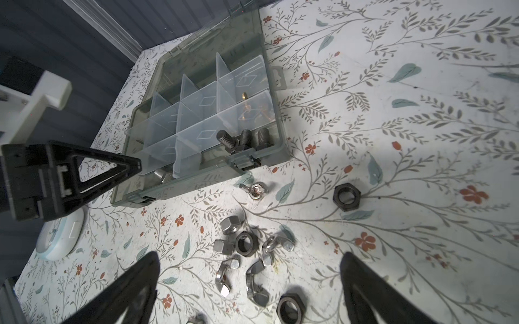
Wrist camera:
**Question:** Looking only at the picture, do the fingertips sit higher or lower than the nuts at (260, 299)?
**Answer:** higher

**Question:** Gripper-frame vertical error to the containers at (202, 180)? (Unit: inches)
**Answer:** down: 2.0

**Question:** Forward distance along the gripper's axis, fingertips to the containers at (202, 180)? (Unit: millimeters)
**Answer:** 152

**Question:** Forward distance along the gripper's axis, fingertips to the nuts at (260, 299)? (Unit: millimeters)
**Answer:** 44

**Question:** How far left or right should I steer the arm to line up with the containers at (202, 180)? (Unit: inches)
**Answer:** left: 2.8

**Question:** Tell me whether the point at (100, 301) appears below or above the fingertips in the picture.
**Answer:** below

